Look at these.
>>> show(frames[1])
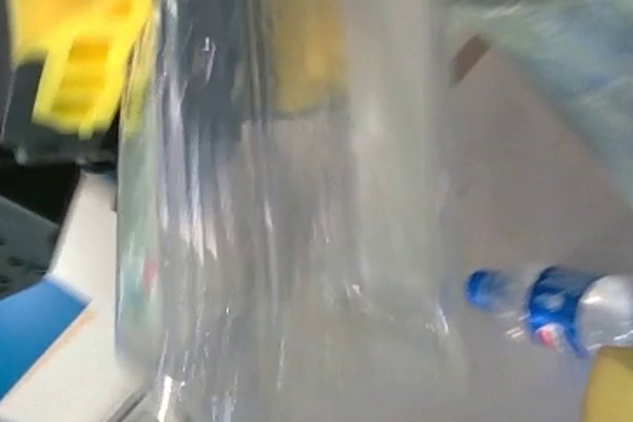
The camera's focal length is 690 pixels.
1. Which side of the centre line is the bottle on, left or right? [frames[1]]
right
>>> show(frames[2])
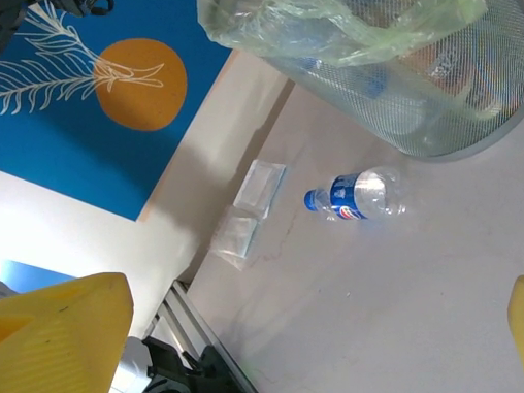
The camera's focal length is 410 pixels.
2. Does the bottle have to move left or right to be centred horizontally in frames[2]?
left
